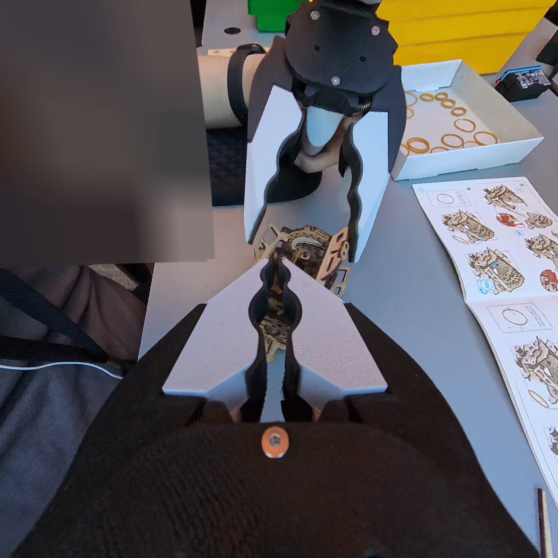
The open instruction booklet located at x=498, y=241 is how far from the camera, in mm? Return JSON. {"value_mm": 241}
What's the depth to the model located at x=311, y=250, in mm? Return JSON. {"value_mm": 175}
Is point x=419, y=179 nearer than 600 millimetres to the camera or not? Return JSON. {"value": true}
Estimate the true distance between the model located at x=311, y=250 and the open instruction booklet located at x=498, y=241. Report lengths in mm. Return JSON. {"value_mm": 213}
